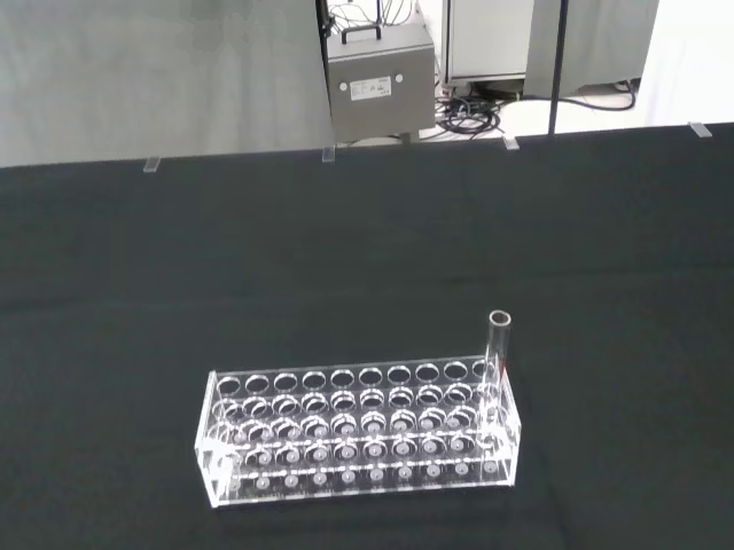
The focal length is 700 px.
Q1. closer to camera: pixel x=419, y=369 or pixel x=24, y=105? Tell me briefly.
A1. Pixel x=419, y=369 is nearer the lens.

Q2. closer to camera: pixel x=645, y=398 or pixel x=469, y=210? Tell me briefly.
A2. Pixel x=645, y=398 is nearer the lens.

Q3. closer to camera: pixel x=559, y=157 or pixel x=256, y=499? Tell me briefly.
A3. Pixel x=256, y=499 is nearer the lens.

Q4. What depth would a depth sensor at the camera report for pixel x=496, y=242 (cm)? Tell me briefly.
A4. Approximately 85.4 centimeters.

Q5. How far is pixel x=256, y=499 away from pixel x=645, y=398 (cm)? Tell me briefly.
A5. Looks like 36.3 centimeters.

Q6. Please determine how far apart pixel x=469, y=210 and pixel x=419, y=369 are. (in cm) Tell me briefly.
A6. Looks like 35.7 centimeters.

